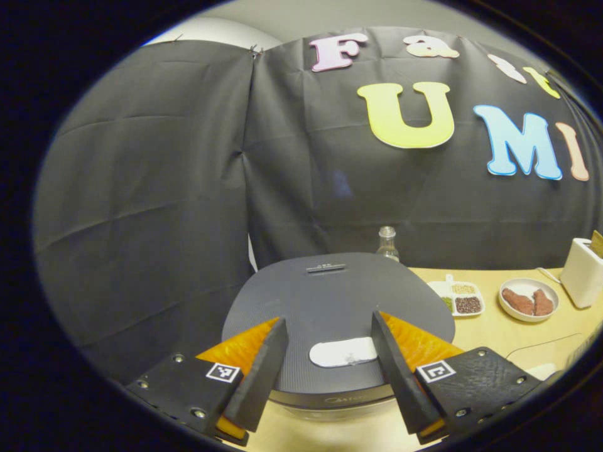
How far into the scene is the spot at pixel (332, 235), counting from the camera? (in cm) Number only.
77.3
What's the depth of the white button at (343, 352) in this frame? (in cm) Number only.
12.4
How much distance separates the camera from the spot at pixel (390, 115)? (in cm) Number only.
55.2
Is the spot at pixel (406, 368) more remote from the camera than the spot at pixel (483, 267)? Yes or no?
no
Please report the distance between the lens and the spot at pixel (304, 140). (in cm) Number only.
72.5
